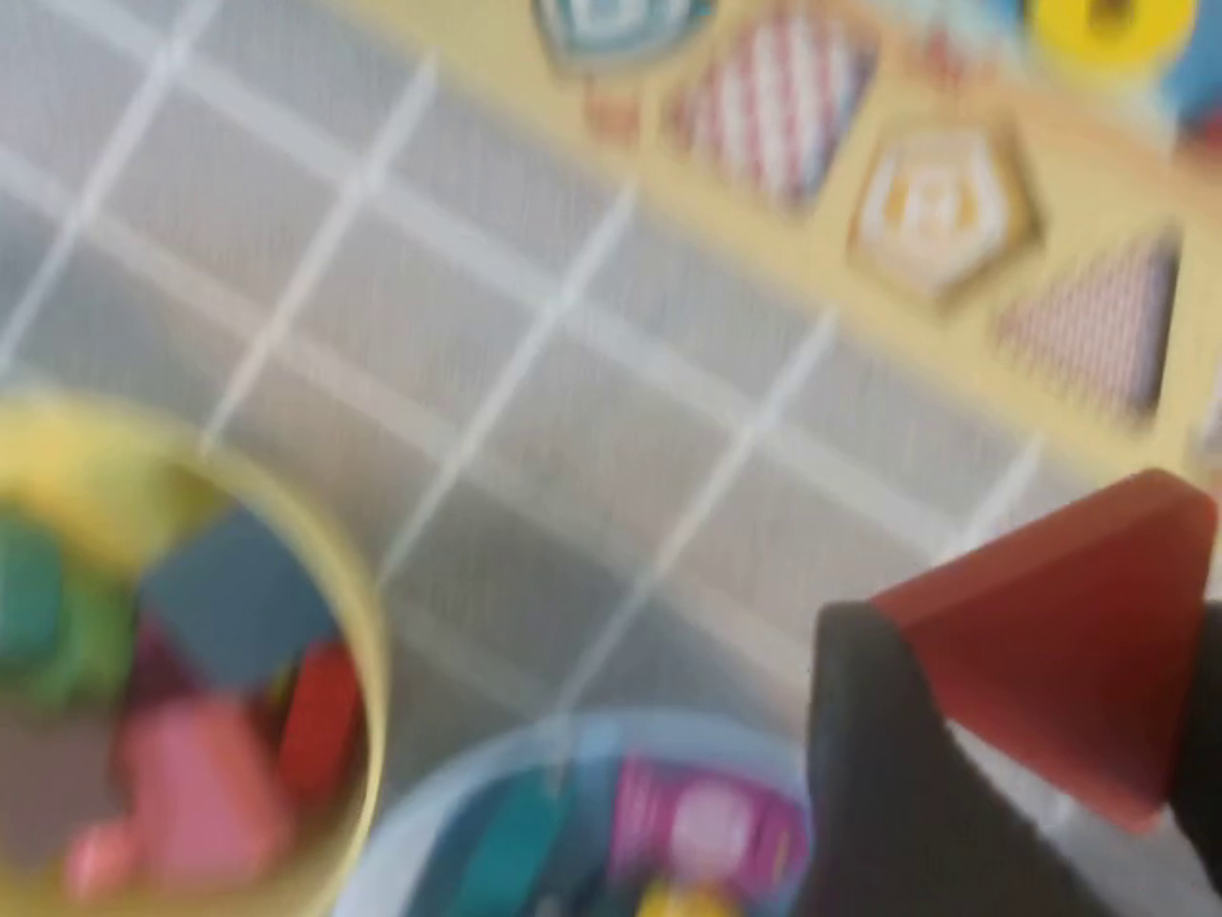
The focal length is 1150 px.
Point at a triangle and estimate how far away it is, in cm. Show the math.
Location: (1096, 325)
Opposite edges: (1015, 304), (1170, 328)
Apparent span = sqrt((1170 - 1015)^2 + (328 - 304)^2) = 157 px
Real span ≈ 2.8 cm
Distance = focal length * real span / apparent span = 1150 * 2.8 / 157 = 20.5 cm
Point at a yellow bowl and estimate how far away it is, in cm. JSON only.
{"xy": [117, 476], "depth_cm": 24.2}
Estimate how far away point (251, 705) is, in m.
0.229
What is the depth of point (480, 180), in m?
0.238
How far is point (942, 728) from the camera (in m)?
0.089
